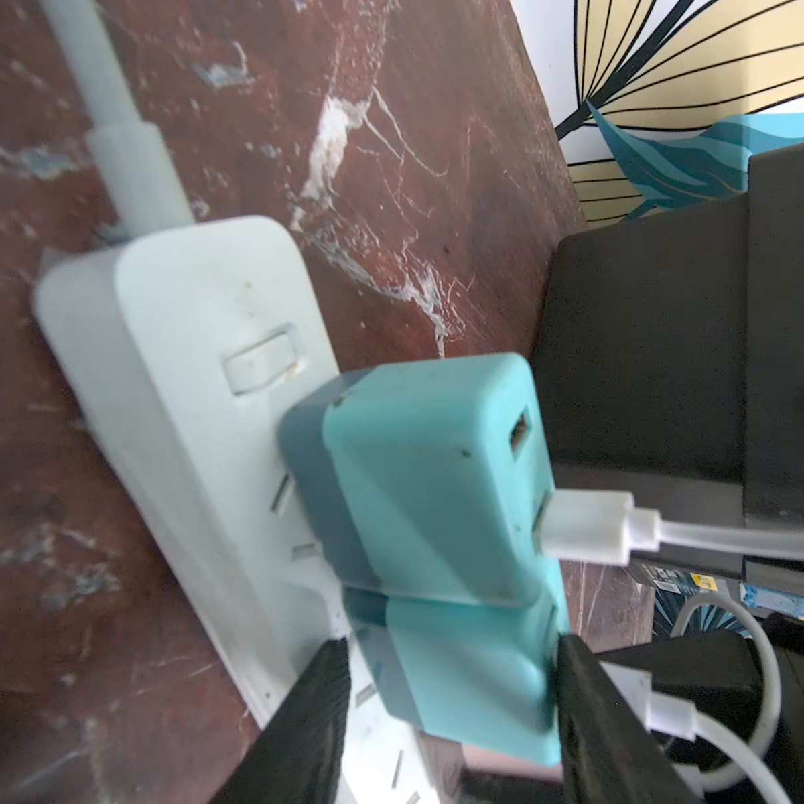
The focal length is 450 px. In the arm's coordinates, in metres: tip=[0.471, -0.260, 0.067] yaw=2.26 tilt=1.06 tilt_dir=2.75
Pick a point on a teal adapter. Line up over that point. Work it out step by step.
Teal adapter: at (474, 695)
Where the gripper would land: (447, 655)
Error right in the image ≈ 0.000 m
Error up in the image ≈ -0.005 m
Image right, in the arm's axes = (cos(yaw), sin(yaw)) = (cos(2.26), sin(2.26)) = (-0.636, 0.772)
Image up, in the arm's axes = (-sin(yaw), cos(yaw)) = (-0.772, -0.636)
Move = error right × image right + error up × image up = 0.000 × (-0.636, 0.772) + (-0.005) × (-0.772, -0.636) = (0.004, 0.003) m
New position = tip + move = (0.471, -0.260) + (0.004, 0.003) = (0.475, -0.257) m
Length of the move = √(0.004² + 0.003²) = 0.005 m
Lined up before moving (within 0.02 m)? 0.005 < 0.02, so yes
